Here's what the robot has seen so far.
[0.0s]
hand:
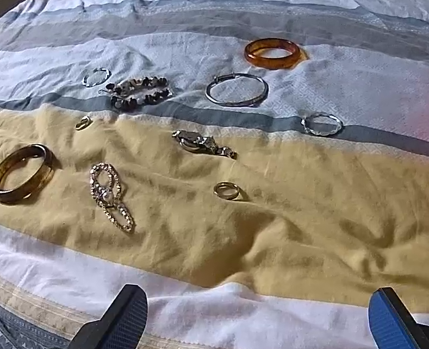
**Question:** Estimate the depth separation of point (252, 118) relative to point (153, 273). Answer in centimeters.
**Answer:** ~11.4cm.

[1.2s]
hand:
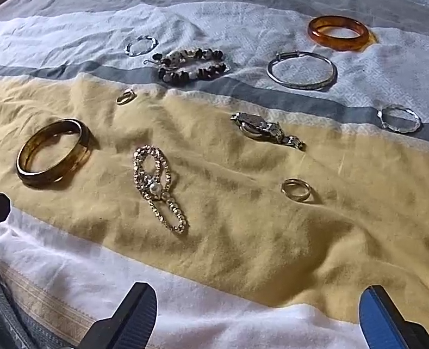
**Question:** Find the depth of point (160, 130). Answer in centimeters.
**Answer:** ~27.1cm.

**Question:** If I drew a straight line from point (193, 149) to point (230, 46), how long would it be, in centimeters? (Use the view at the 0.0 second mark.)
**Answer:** ~21.8cm.

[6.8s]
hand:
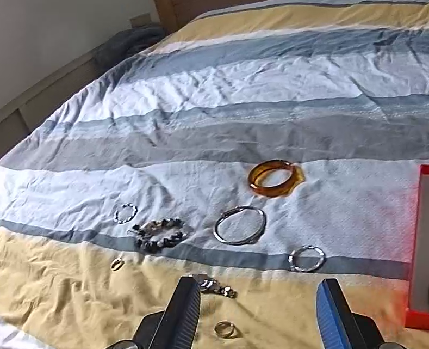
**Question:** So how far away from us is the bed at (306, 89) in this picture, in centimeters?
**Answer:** ~74.1cm.

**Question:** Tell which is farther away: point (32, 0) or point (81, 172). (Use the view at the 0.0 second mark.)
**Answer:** Point (32, 0).

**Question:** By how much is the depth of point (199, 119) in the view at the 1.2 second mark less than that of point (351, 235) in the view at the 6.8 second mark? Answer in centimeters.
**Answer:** 8.1cm.

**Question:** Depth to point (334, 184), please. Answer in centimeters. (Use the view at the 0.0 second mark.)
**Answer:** ~25.7cm.

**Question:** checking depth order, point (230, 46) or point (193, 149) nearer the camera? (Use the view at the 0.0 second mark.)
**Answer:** Point (193, 149).

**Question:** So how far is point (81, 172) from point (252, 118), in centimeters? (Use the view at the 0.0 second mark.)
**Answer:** ~17.2cm.

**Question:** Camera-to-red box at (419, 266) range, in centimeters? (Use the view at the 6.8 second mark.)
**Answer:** ~29.6cm.

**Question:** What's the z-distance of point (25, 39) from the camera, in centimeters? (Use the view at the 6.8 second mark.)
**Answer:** ~158.8cm.

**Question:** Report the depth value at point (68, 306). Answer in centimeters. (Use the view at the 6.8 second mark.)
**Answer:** ~39.7cm.

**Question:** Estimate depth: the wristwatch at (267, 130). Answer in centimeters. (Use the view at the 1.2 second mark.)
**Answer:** ~26.7cm.

